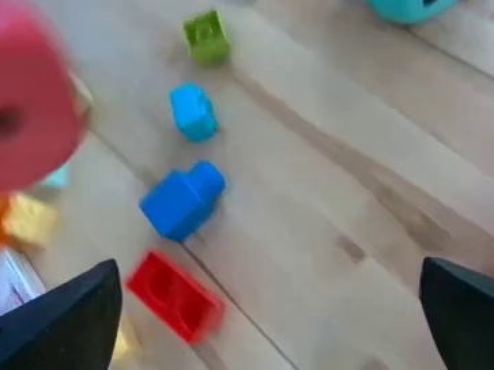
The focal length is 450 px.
A scanner reads this picture one horizontal line at a time, beginning with the top line. Which of the green block seen at (x=204, y=27) or the red block seen at (x=180, y=301) does it reach first?
Answer:
the green block
Working up from the photo's lower edge, would the red block seen at (x=180, y=301) be met sooner than the green block seen at (x=204, y=27)?
Answer:
yes
